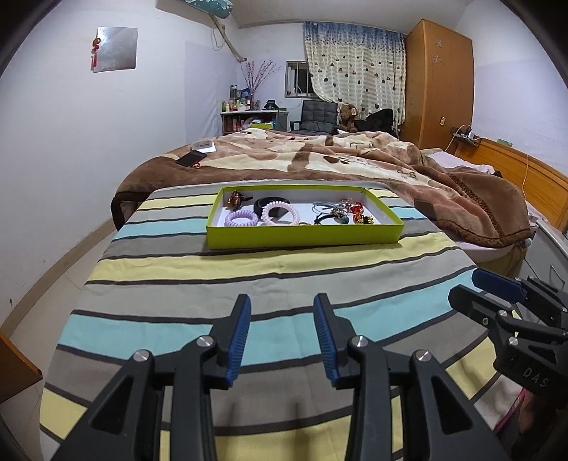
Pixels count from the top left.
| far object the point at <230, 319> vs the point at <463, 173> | The point at <463, 173>. |
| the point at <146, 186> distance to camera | 68 cm. |
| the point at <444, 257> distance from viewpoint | 27 cm. |
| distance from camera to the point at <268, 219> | 31 cm. |
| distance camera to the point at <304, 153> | 96 cm. |
